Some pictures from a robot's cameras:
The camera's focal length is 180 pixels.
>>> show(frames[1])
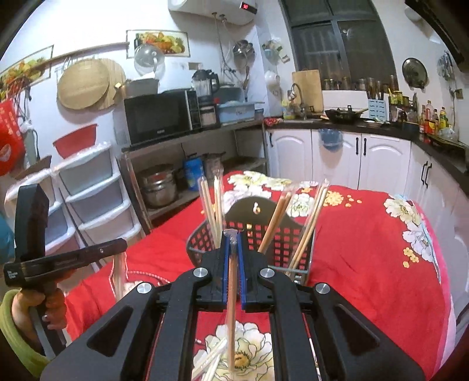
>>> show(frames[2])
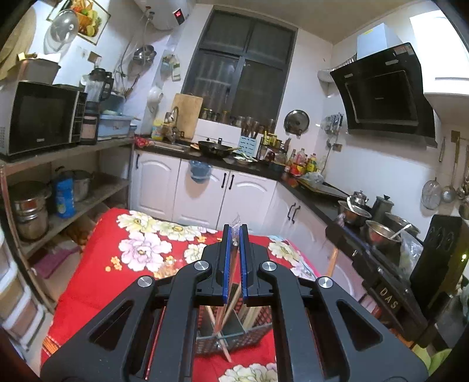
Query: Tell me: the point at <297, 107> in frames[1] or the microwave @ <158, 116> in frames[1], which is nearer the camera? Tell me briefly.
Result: Closer: the microwave @ <158, 116> in frames[1]
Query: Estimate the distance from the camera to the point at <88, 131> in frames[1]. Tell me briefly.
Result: Maybe 634 mm.
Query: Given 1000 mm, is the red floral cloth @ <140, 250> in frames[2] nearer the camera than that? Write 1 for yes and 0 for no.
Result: 1
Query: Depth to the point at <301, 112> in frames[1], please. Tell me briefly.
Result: I'd say 1553 mm.
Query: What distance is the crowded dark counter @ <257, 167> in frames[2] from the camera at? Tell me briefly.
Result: Depth: 1548 mm.
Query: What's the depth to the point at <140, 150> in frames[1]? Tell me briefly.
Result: It's 793 mm away.
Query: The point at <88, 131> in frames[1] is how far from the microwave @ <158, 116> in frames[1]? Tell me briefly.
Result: Roughly 393 mm in a straight line.
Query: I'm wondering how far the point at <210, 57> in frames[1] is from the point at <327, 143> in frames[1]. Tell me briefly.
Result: Estimated: 1295 mm.
